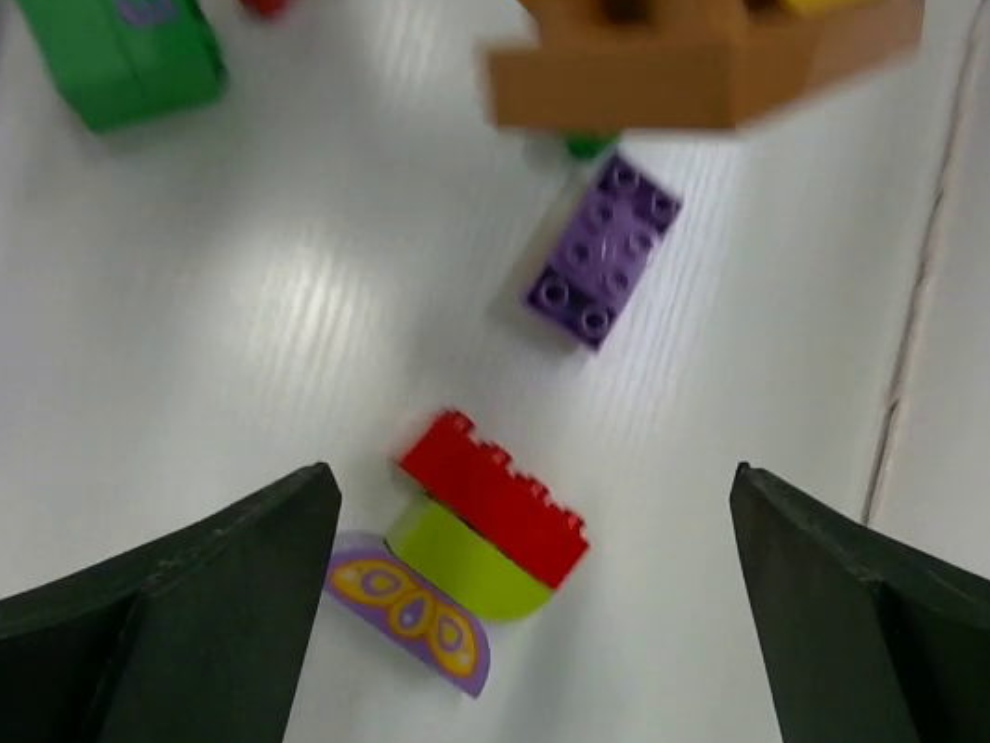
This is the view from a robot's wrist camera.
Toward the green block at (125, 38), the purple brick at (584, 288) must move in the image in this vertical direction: up.
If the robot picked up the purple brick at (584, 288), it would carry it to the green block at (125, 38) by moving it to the left in the frame.
